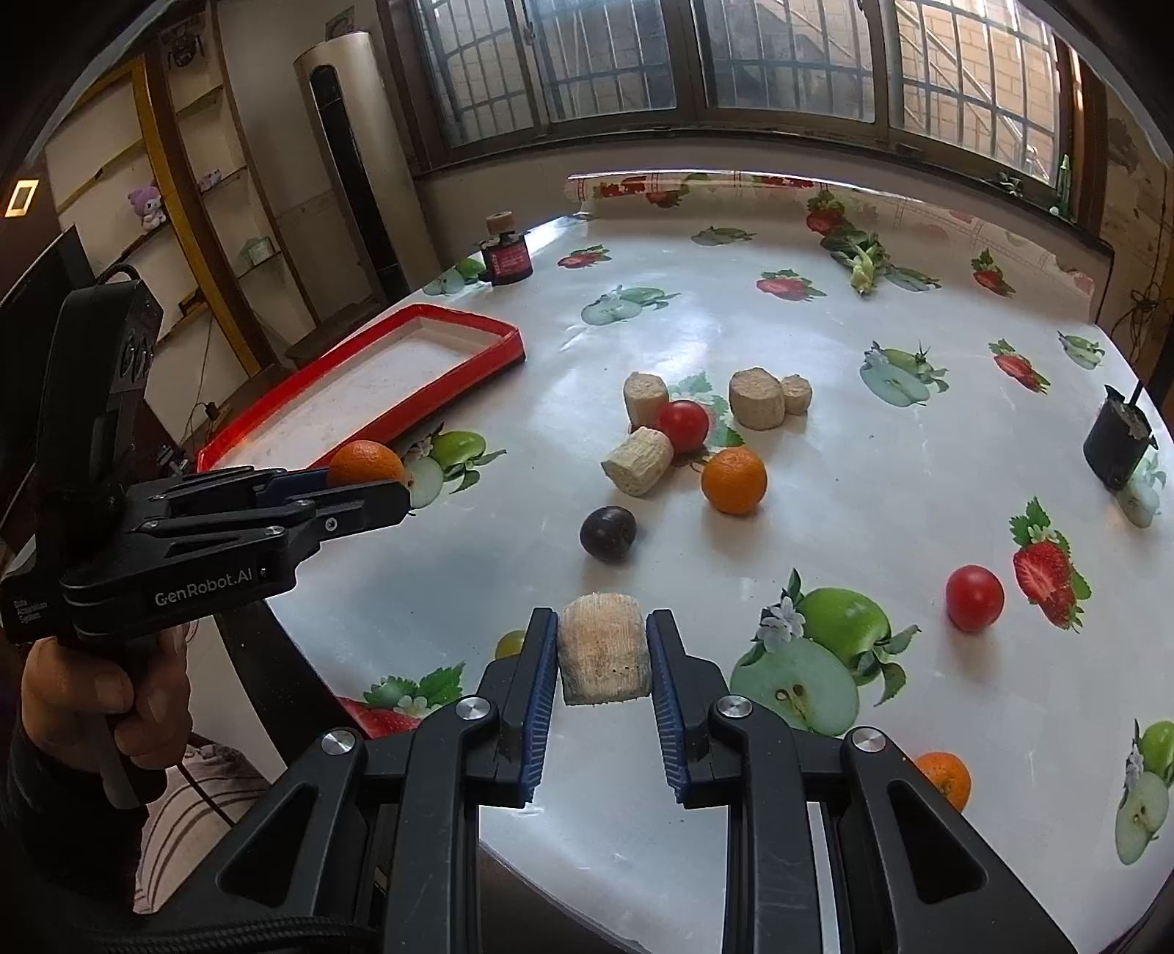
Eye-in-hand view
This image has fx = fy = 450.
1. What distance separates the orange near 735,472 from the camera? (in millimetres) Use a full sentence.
The z-distance from the camera to the orange near 735,472 is 220 millimetres.
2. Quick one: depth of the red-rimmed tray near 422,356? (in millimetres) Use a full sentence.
The red-rimmed tray near 422,356 lies at roughly 407 millimetres from the camera.
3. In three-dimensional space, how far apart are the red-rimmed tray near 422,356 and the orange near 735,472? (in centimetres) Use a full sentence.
The real-world distance between the red-rimmed tray near 422,356 and the orange near 735,472 is approximately 33.4 centimetres.
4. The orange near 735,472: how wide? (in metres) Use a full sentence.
A grasp on the orange near 735,472 requires a jaw opening of about 0.034 metres.
